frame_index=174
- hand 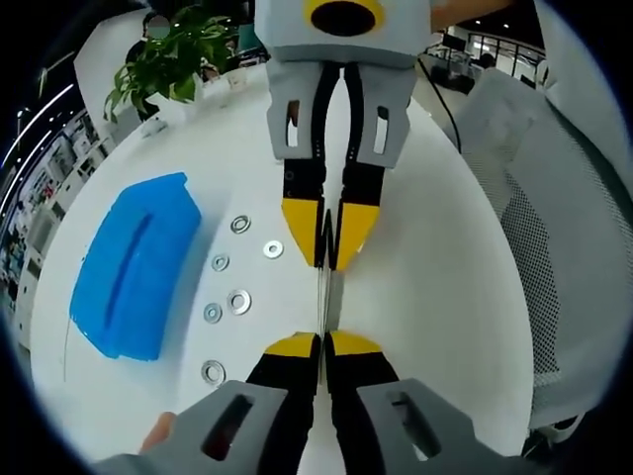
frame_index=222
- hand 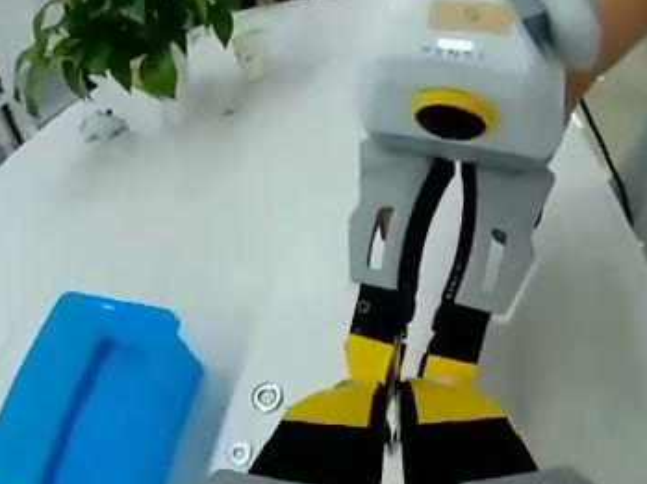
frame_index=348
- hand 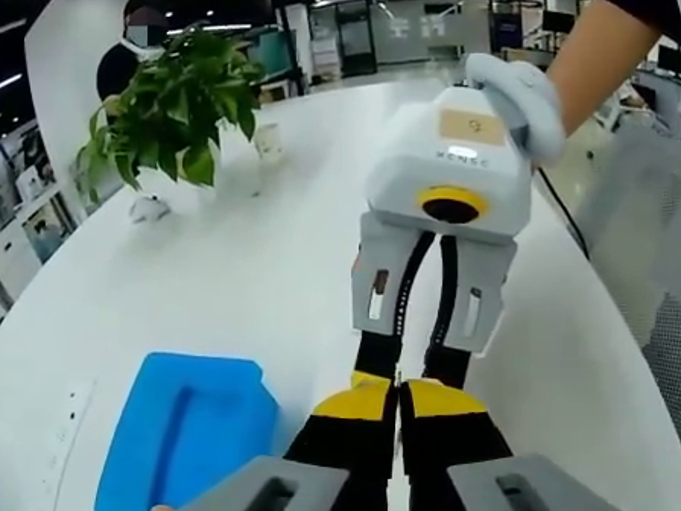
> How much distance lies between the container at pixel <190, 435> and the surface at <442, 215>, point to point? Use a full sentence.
A string stretched from the container at pixel <190, 435> to the surface at <442, 215> would measure 10.5 inches.
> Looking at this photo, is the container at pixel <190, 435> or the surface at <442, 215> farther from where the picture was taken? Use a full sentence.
Of the container at pixel <190, 435> and the surface at <442, 215>, the one farther from the camera is the container at pixel <190, 435>.
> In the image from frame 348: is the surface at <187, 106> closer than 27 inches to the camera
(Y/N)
Y
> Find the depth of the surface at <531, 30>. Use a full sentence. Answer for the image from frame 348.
Relative to the camera, the surface at <531, 30> sits at a depth of 166.3 inches.
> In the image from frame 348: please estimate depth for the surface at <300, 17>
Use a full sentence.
Along the camera's viewing axis, the surface at <300, 17> is 207.8 inches out.
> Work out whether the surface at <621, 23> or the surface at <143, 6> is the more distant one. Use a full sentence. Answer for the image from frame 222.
Comparing how far the surface at <621, 23> and the surface at <143, 6> are from the camera, the farther is the surface at <143, 6>.
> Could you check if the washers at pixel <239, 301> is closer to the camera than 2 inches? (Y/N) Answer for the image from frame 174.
N
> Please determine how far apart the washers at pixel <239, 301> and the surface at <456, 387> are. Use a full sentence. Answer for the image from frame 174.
The vector from the washers at pixel <239, 301> to the surface at <456, 387> has a length of 6.5 inches.
